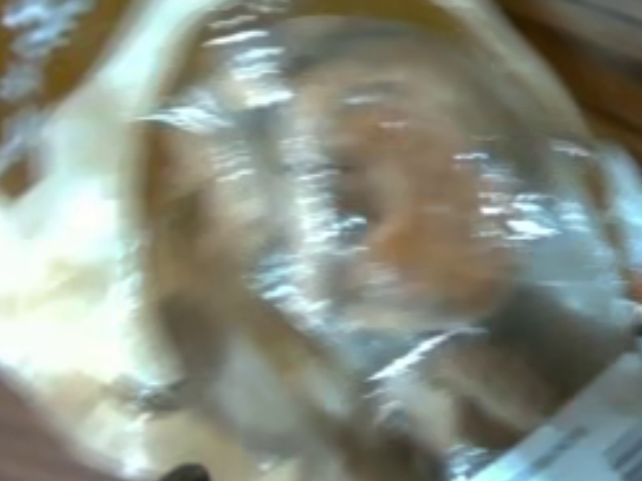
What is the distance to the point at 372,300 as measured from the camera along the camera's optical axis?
153 millimetres

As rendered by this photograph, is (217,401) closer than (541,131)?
No

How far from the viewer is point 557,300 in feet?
0.478

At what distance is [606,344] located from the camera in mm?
147

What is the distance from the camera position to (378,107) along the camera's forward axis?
14.2cm

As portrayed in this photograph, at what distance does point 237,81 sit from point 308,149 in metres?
0.016

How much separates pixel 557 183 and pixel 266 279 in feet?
0.180

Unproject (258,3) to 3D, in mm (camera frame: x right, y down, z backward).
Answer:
(-10, -39, -142)

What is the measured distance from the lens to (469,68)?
5.38 inches

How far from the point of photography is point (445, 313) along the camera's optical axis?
0.150 meters

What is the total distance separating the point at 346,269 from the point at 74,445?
128mm

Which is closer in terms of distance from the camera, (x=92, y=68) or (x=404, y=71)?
(x=404, y=71)

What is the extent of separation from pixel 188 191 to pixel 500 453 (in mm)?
74

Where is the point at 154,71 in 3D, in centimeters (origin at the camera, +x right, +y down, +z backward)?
(-2.8, -2.9, -15.3)

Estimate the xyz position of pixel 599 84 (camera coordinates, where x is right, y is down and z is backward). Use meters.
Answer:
(0.051, -0.029, -0.149)

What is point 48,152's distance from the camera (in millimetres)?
168

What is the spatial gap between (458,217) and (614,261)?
29 mm

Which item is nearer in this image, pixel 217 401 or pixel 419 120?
pixel 419 120

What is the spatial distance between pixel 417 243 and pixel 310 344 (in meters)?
0.029

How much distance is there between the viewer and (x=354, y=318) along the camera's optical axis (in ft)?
0.508

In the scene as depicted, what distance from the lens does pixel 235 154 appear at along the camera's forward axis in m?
0.151
